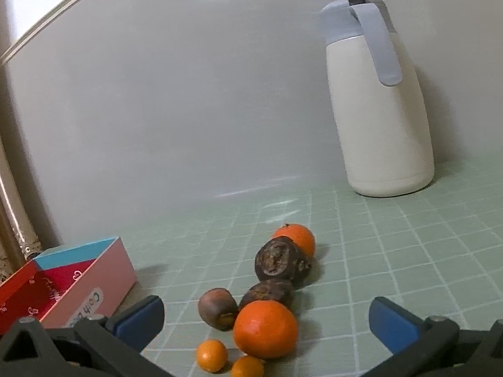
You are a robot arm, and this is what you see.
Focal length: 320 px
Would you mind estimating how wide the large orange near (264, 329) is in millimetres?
38
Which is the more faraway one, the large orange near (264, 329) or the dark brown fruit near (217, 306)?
dark brown fruit
